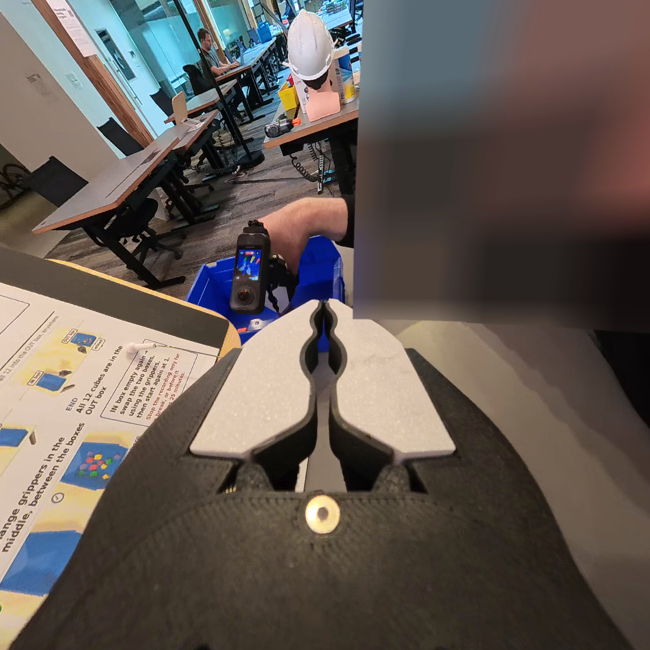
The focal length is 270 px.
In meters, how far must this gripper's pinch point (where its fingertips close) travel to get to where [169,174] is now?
3.463

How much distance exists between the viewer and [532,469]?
0.301 meters

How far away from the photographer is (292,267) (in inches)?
17.52

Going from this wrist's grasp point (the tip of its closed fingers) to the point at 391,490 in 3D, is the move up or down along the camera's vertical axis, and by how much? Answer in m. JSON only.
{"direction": "down", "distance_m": 0.044}

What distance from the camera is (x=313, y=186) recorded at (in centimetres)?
281.1

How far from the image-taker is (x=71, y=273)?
27.9cm

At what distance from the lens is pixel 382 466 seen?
6.5cm

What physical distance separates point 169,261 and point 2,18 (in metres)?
5.109

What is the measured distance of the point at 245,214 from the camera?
283.2 cm

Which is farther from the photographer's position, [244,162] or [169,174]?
[244,162]

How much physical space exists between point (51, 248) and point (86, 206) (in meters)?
3.338

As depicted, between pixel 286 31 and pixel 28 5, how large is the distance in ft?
14.108

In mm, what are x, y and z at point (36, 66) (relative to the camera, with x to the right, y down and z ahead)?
(-4617, -4135, 4368)

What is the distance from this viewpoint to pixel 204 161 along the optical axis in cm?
436.9

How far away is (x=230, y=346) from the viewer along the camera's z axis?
1.063 feet

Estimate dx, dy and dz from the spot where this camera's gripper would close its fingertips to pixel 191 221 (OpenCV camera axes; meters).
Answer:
(-1.470, -1.125, 2.860)

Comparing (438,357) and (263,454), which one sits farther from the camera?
(438,357)

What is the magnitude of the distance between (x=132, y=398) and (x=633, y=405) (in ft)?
1.728

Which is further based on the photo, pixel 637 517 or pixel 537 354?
pixel 537 354

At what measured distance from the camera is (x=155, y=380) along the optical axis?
266 millimetres

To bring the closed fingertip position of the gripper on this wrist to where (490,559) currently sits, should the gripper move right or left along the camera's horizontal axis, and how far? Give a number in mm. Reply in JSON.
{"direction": "right", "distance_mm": 27}

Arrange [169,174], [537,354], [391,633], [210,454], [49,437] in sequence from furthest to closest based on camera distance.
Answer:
1. [169,174]
2. [537,354]
3. [49,437]
4. [210,454]
5. [391,633]

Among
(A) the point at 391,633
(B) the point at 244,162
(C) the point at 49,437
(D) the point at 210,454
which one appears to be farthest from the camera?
(B) the point at 244,162

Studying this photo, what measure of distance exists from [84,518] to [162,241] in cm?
342.0

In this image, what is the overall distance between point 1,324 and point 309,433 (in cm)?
31.2

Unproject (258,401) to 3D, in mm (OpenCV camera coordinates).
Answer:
(-18, 21, 75)

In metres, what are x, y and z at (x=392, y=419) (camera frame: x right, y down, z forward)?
(0.017, 0.024, 0.070)
